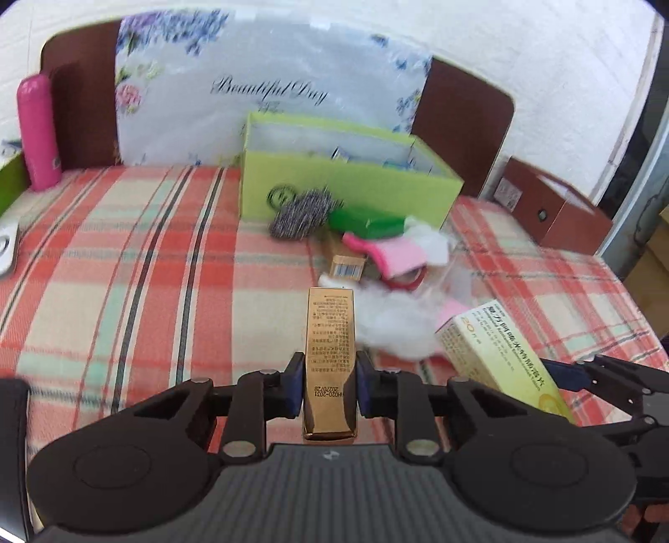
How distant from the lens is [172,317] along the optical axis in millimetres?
243

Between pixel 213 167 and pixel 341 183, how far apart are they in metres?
0.231

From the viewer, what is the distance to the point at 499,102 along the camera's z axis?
0.450 meters

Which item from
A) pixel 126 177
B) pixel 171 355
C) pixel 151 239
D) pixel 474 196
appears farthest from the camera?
pixel 474 196

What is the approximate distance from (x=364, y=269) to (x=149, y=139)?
0.395 meters

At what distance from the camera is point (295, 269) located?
315mm

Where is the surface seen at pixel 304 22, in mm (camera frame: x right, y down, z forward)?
(-36, -367, 324)

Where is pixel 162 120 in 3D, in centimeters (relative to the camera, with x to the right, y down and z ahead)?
(-25.6, -24.8, 37.8)

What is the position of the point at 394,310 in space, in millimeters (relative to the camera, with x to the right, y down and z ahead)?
(61, 26, 291)

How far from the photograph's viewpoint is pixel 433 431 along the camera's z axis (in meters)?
0.066

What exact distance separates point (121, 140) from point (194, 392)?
490 millimetres

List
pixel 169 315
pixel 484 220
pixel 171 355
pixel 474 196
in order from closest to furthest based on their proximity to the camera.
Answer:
pixel 171 355 → pixel 169 315 → pixel 484 220 → pixel 474 196

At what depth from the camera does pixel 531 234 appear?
517 mm

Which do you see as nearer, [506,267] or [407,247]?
[407,247]

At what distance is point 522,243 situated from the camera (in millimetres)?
489

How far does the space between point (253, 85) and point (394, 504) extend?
18.98 inches

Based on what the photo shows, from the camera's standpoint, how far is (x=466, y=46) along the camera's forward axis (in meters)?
0.386

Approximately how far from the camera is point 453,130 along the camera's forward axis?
48.3 cm

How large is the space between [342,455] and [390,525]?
21mm

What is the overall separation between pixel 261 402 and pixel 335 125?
0.448 m

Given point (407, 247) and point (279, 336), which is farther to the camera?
point (407, 247)

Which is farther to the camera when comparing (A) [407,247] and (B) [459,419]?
(A) [407,247]

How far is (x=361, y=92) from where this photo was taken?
41.5 cm
